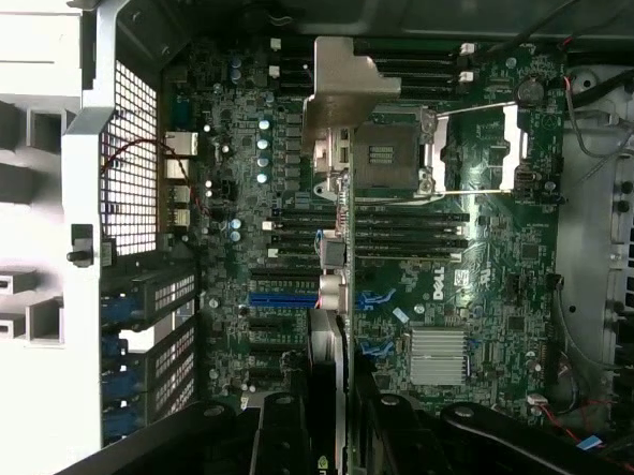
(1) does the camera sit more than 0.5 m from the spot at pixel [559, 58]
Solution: No
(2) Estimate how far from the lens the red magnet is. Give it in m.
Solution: There isn't a red magnet in this view.
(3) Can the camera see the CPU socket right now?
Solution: Yes
